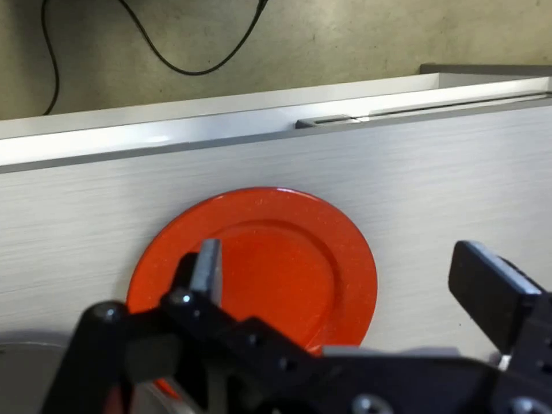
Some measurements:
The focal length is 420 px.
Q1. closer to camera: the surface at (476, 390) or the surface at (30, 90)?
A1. the surface at (476, 390)

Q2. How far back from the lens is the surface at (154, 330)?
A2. 10.9cm

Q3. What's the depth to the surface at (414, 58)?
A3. 135.3cm

